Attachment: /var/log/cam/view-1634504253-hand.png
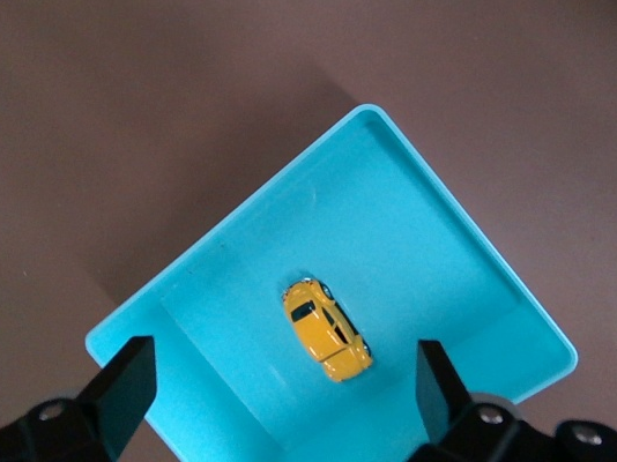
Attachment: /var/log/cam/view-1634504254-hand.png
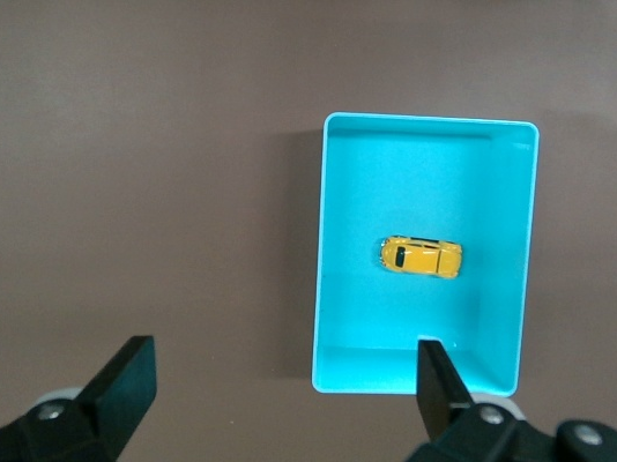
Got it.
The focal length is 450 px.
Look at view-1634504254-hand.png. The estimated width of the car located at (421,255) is 4.5 centimetres.
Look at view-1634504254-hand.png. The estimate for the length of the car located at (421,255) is 10.4 centimetres.
